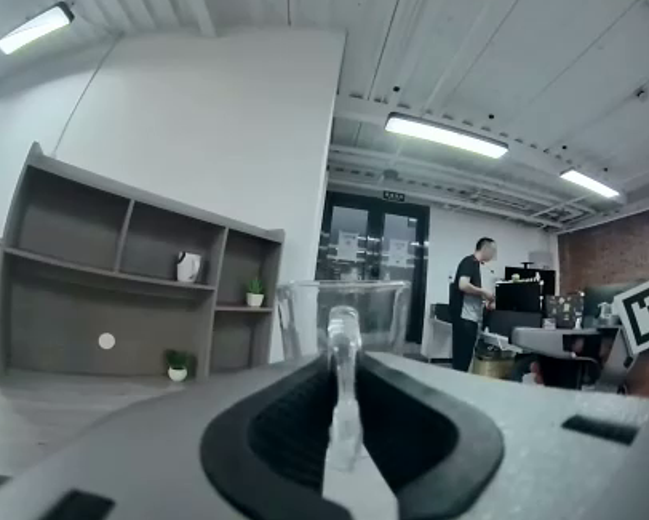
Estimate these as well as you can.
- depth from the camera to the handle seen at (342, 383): 4.0 inches.
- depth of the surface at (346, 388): 4.0 inches.
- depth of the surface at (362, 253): 157.0 inches.
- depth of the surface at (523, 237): 155.7 inches.
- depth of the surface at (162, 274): 29.6 inches.
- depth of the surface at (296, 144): 46.7 inches.
